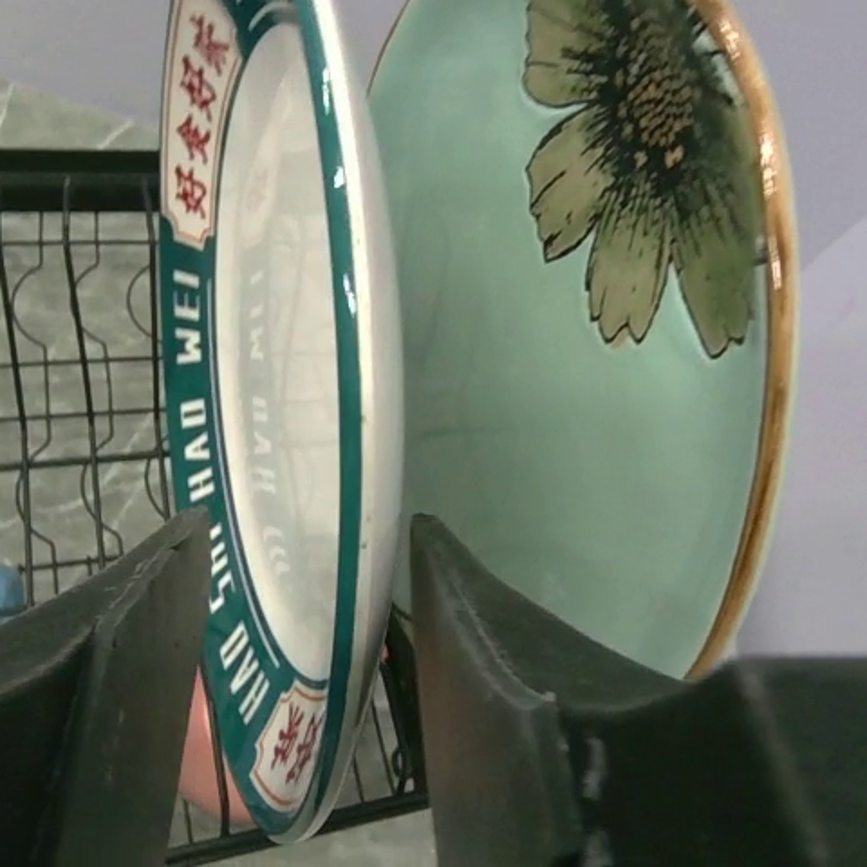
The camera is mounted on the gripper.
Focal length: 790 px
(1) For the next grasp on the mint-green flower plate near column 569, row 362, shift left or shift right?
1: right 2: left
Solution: 1
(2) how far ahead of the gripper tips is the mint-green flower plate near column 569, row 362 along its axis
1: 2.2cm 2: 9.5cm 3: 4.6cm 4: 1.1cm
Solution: 3
